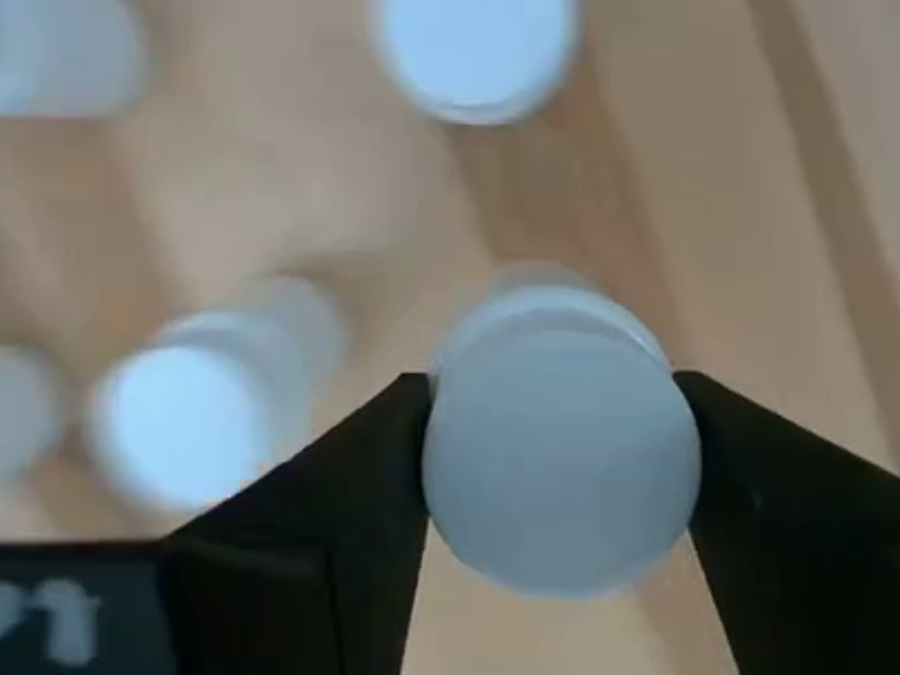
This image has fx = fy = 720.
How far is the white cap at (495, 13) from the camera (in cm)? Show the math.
Actual size ≈ 3.7 cm
Edge pixels: (374, 13), (576, 13)
Apparent size = 576 − 374 = 202 px
Depth = focal length × actual size / apparent size = 720 × 3.7 / 202 = 13.2 cm
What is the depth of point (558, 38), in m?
0.130
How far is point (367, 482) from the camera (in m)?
0.071
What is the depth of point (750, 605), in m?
0.081
